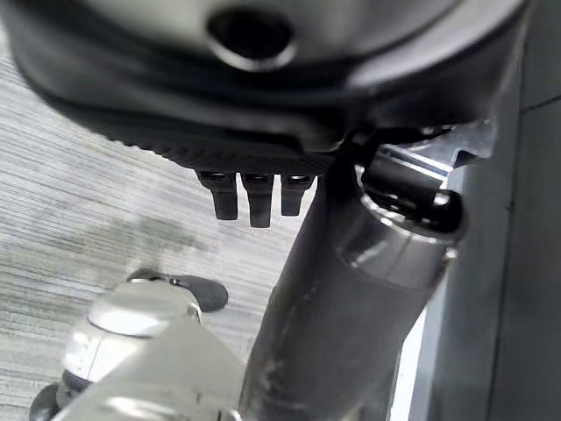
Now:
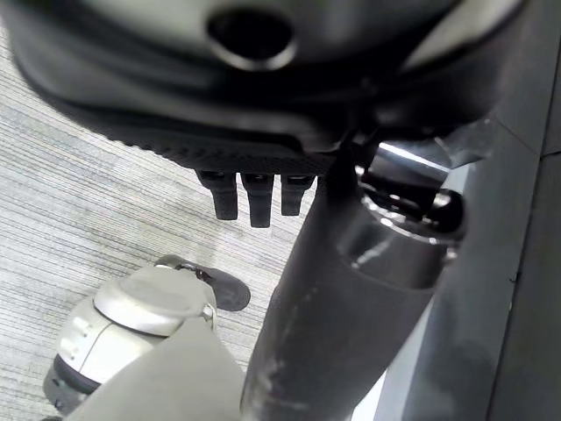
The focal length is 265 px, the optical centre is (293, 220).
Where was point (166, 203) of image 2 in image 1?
hidden
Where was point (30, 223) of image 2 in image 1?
[128, 164]
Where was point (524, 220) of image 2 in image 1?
[509, 148]
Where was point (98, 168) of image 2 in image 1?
hidden
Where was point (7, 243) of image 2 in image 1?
[111, 182]
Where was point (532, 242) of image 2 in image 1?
[517, 163]
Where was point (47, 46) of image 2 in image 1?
on the gripper
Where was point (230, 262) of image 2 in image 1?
hidden
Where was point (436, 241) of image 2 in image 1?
on the gripper
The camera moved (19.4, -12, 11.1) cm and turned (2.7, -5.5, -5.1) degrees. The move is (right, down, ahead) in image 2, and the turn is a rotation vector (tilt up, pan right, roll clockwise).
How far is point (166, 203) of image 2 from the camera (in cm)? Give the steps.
Match in image 1: hidden, so can't triangulate
Depth by eye ≈ 53.8 cm
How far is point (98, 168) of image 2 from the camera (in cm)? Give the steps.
Match in image 1: hidden, so can't triangulate
Depth by eye ≈ 50.2 cm
